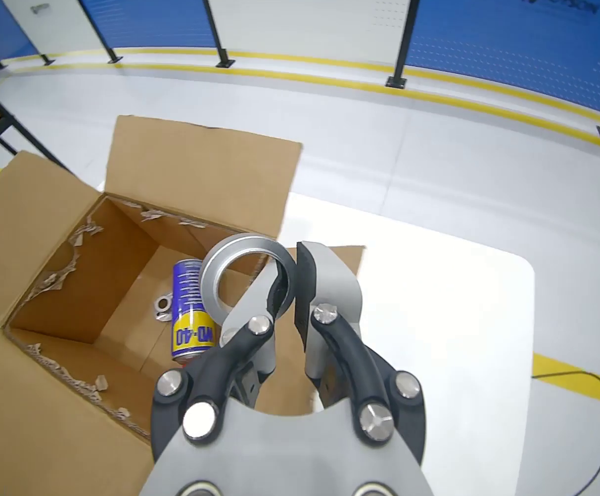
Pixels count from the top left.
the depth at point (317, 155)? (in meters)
1.450 meters
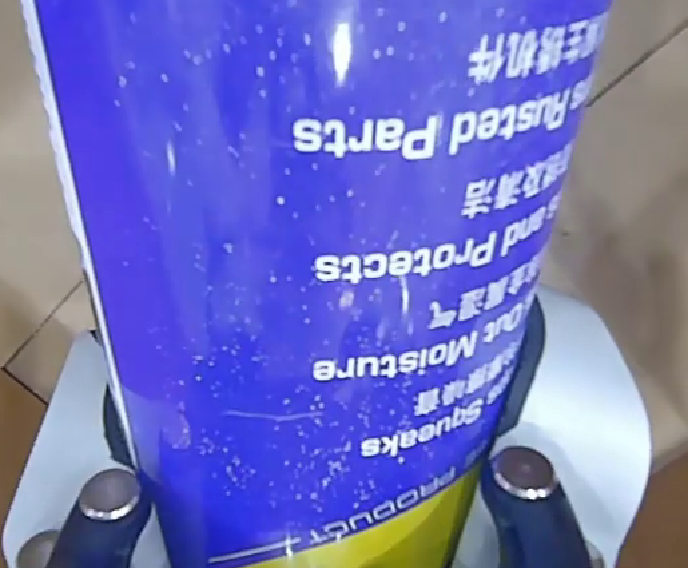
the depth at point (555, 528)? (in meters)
0.078 meters
